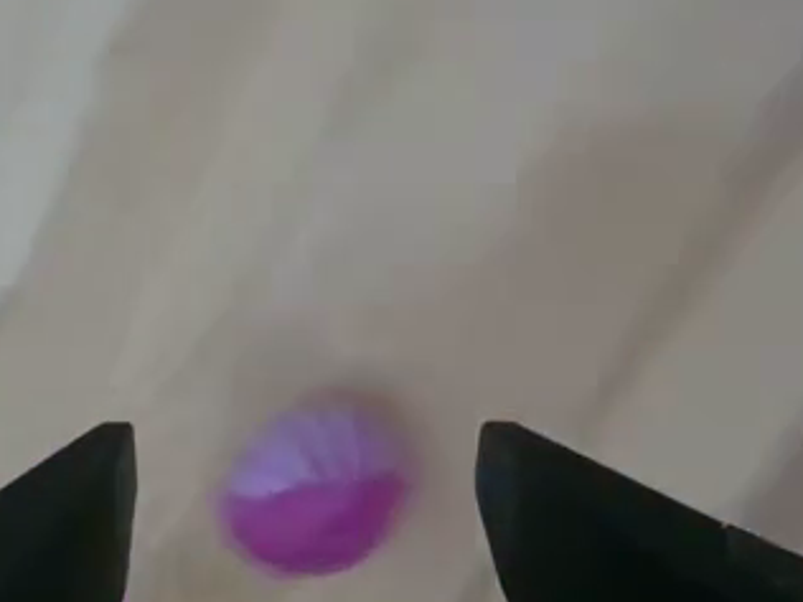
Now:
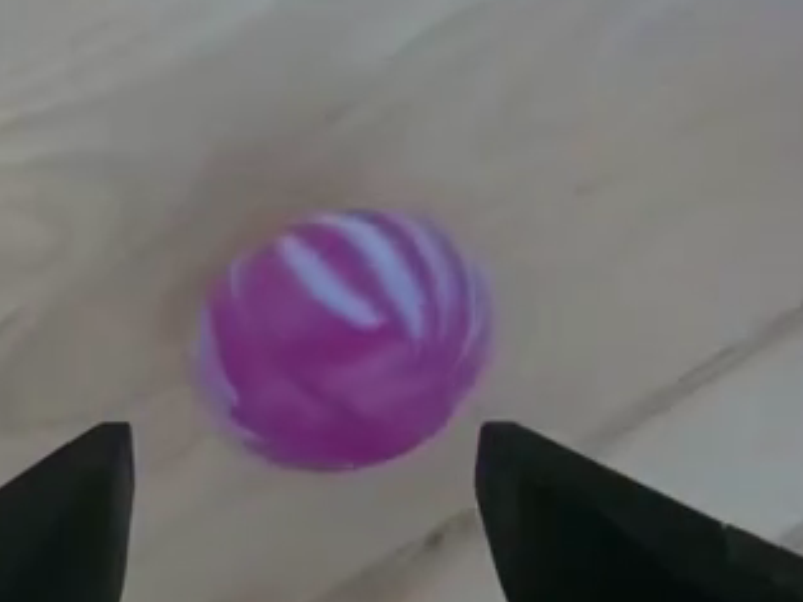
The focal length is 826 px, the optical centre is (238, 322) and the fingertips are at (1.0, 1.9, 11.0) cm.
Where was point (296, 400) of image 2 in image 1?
[282, 529]
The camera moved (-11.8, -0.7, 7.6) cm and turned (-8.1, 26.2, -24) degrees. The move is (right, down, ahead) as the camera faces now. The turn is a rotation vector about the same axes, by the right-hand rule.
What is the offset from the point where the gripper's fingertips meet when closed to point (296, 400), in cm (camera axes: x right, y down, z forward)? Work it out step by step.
Same point in image 1: (282, 529)
Lens distortion: small
Corrected for the turn = (282, 529) rotated by (8.1, -26.2, 24) degrees = (-174, 341)
Disparity in x = -174 - 296 = -470 px
Pixels from centre = -174 - 238 = -412 px
Depth = (focal length * move right - pixels from centre * move ahead) / disparity = (826 * (-11.8) - (-412) * 7.6) / (-470) = (-9746.8 - (-3131.2)) / (-470) = -6615.6 / (-470) = 14.1 cm
Right of the camera = (x - centre x) * depth / focal length = (296 - 238) * 14.1 / 826 = 1.0 cm
Down from the camera = (y - centre y) * depth / focal length = (400 - 322) * 14.1 / 826 = 1.3 cm
From the fingertips = (right, down, depth) - fingertips = (1.0, 1.3, 14.1) - (1.0, 1.9, 11.0) = (0.0, -0.6, 3.1) cm
Between the fingers? no
